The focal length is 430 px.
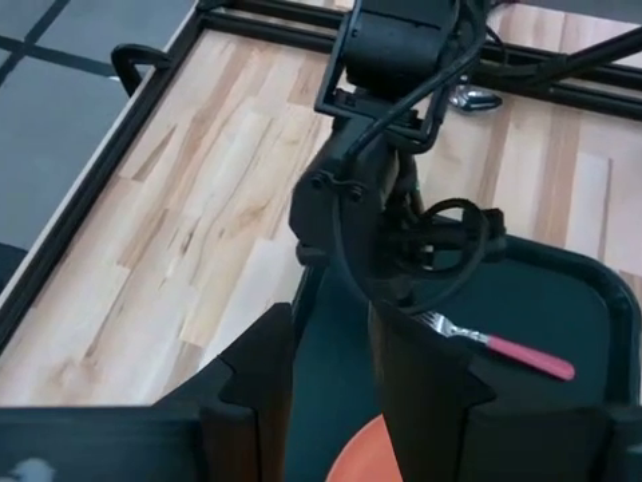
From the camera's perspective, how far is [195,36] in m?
0.69

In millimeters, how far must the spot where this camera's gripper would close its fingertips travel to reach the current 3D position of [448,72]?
227

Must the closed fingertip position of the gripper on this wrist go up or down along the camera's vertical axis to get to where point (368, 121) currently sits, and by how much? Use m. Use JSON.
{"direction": "up", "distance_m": 0.100}

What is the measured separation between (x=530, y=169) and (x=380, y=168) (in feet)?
1.27

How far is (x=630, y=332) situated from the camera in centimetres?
46.9

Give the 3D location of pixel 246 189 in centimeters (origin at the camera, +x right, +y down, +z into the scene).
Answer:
(-9.9, -6.8, 57.2)

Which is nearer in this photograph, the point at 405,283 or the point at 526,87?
the point at 405,283

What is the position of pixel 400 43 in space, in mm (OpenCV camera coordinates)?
(51, -127, 283)

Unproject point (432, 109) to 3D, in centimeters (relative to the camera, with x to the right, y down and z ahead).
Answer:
(7.3, -8.7, 29.3)

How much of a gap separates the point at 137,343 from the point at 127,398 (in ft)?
0.20

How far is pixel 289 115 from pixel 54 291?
0.39 meters

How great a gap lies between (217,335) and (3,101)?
1.90 metres

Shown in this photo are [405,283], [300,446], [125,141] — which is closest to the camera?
[405,283]

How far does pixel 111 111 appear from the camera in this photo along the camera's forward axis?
5.652 ft

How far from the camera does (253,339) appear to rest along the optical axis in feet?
0.27

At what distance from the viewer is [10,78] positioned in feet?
5.93

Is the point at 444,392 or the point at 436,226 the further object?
the point at 436,226

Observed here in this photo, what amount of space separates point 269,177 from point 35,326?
0.34 m

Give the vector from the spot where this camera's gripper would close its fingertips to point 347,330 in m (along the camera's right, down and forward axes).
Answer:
(0.026, 0.080, 0.380)

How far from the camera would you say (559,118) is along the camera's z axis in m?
0.62

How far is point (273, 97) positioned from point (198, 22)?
0.656ft

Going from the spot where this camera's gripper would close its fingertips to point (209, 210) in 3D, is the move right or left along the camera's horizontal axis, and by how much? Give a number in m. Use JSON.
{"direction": "left", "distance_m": 0.148}

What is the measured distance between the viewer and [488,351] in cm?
48.0

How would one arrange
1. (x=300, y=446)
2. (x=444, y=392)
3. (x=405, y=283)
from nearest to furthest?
(x=444, y=392)
(x=405, y=283)
(x=300, y=446)

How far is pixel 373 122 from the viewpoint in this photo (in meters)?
0.27

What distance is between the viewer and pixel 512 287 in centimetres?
51.3

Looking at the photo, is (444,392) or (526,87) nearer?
(444,392)
